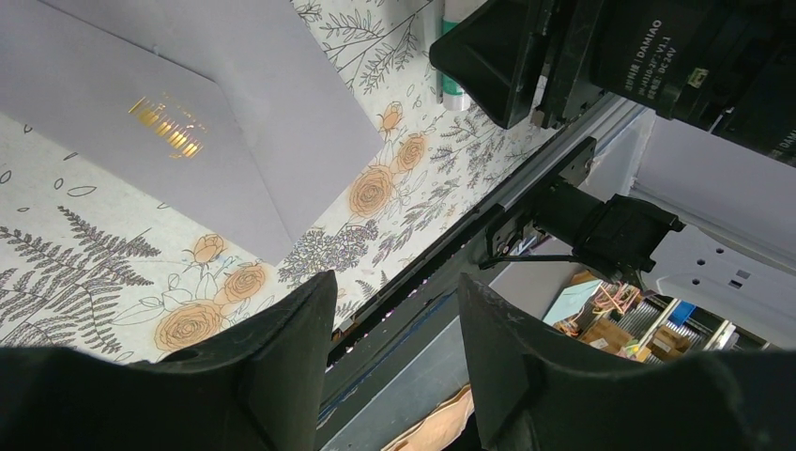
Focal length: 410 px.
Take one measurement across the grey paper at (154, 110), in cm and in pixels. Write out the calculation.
Real size ≈ 5.5 cm
Edge pixels: (118, 175), (179, 67)
Size in pixels = √((179 − 118)² + (175 − 67)²) = 124 px
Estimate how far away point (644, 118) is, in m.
0.608
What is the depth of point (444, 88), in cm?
28.4
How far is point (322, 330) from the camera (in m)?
0.120
